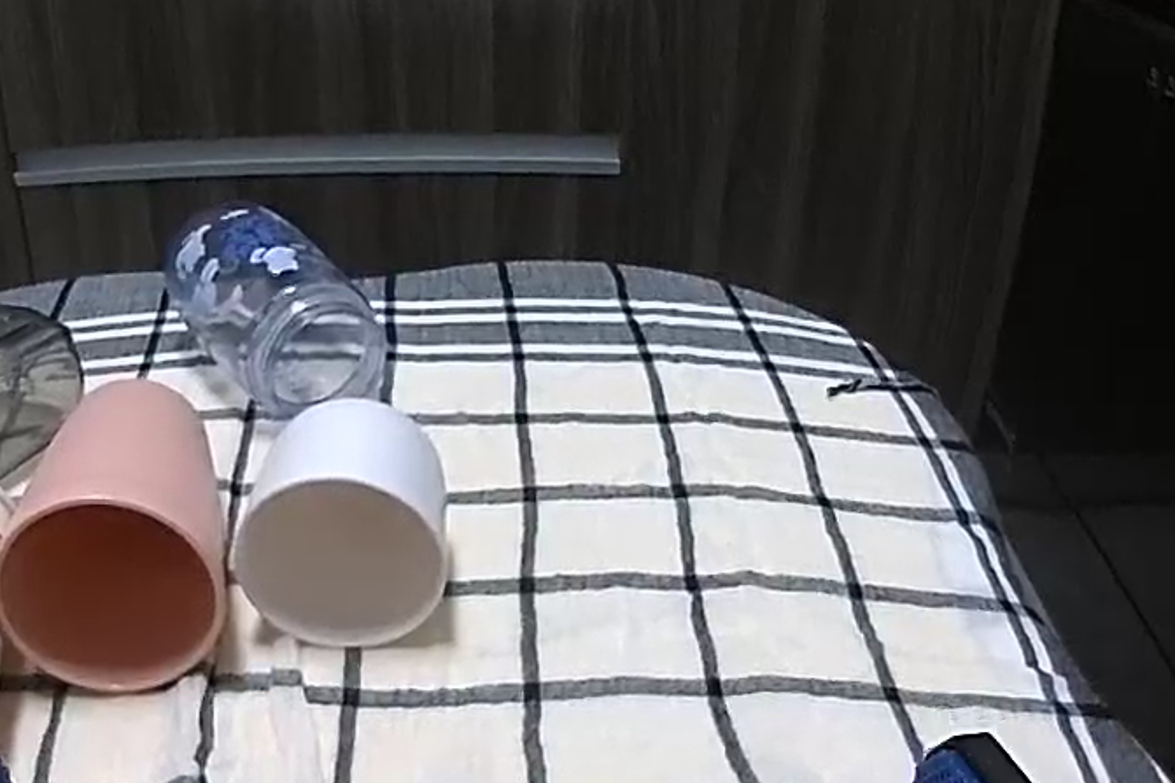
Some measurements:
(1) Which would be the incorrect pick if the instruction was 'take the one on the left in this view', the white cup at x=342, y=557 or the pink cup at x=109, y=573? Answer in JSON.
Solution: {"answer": "the white cup"}
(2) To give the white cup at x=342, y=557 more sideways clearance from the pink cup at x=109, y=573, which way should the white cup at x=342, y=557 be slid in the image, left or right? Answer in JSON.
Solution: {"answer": "right"}
